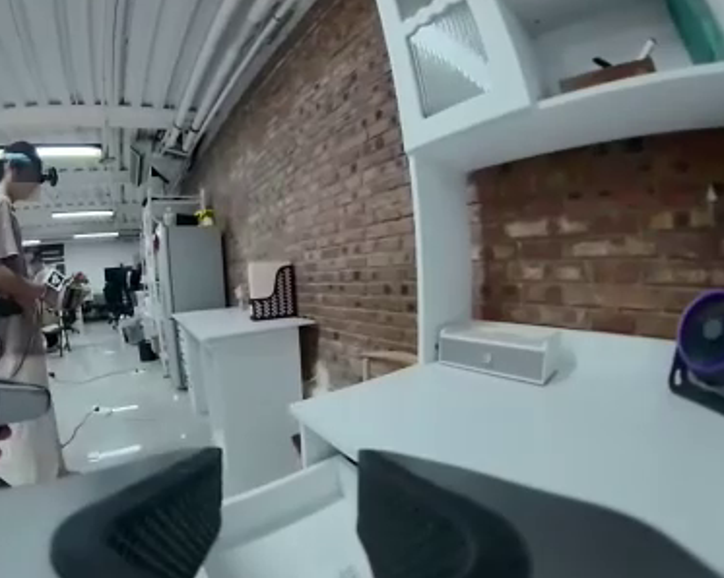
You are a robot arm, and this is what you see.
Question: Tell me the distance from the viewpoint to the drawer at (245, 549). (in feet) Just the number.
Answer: 1.1

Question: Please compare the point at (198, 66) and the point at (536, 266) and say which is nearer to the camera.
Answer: point at (536, 266)

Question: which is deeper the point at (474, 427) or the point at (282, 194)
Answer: point at (282, 194)

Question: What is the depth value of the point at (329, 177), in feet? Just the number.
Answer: 4.6

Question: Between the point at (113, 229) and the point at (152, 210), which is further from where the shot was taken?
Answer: point at (113, 229)

